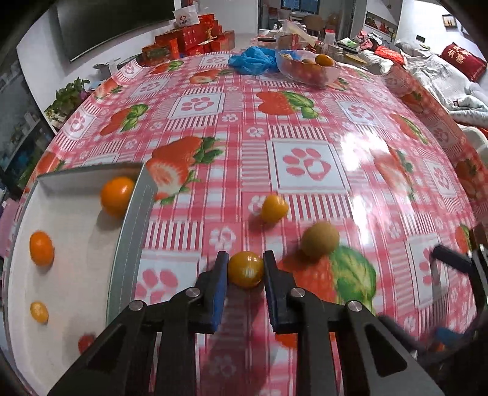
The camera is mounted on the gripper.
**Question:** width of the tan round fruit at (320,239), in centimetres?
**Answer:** 2.9 centimetres

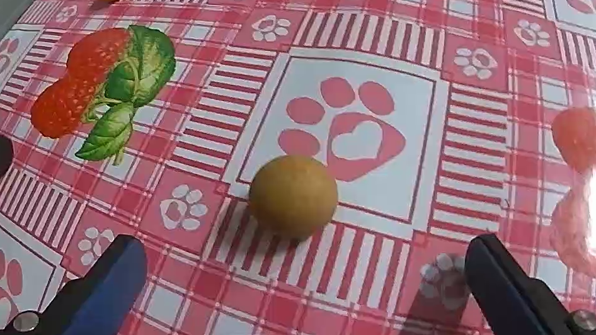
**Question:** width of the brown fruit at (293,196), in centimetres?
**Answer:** 2.6 centimetres

